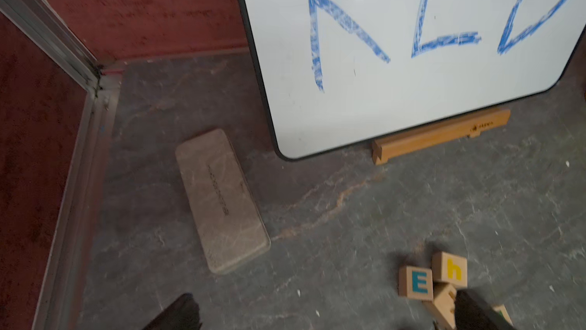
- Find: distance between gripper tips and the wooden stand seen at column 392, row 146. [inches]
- roughly 9.7 in
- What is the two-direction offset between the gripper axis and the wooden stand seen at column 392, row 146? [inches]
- right: 3.2 in and down: 1.8 in
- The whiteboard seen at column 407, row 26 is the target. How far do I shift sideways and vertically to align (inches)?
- right: 3.2 in and up: 3.1 in
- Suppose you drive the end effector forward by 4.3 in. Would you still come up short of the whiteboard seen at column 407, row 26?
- yep
